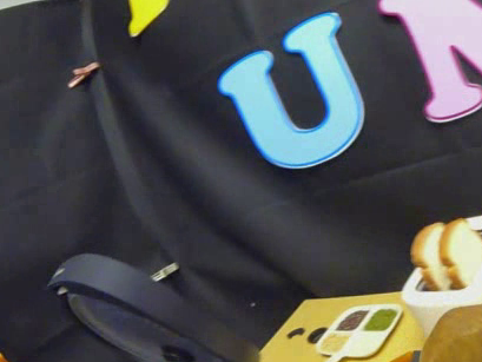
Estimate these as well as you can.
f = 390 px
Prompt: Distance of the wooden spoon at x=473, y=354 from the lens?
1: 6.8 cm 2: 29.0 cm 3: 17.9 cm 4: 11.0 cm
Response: 1: 6.8 cm

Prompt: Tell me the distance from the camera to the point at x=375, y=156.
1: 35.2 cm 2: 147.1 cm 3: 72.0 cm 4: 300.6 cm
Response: 3: 72.0 cm

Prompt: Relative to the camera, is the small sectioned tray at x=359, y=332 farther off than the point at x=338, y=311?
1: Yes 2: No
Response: 2: No

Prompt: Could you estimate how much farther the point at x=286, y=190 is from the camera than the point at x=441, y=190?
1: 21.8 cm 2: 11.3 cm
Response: 1: 21.8 cm

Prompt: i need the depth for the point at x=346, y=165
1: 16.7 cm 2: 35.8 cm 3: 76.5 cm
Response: 3: 76.5 cm

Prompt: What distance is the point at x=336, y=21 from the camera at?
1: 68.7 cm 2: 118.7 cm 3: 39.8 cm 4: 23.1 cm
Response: 1: 68.7 cm

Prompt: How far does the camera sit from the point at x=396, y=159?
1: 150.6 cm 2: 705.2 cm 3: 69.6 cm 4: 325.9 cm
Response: 3: 69.6 cm

